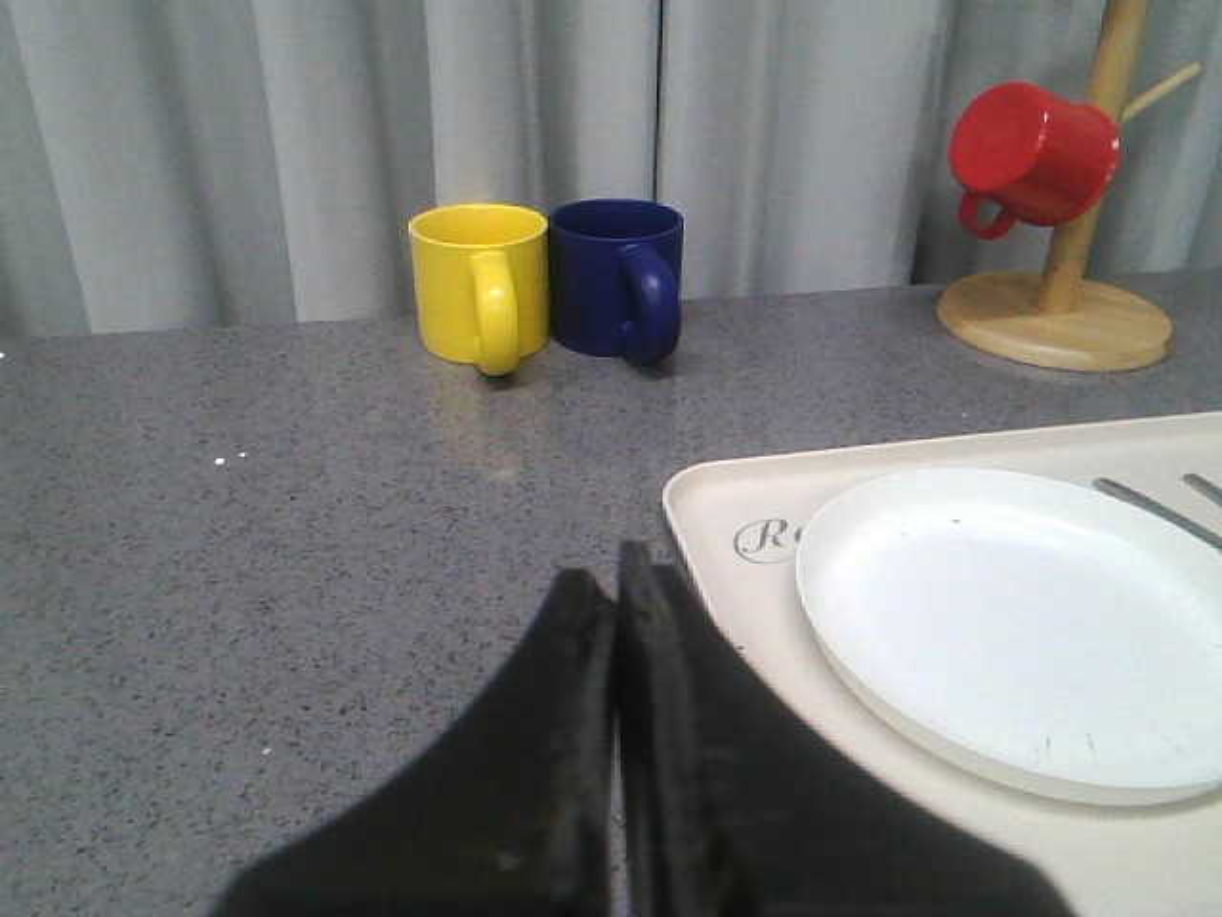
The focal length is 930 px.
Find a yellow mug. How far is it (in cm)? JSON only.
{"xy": [478, 253], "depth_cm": 56.3}
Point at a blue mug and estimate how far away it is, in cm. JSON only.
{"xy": [613, 249], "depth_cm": 57.2}
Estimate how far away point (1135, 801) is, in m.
0.305
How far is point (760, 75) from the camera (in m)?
0.635
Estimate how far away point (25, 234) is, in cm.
62.8
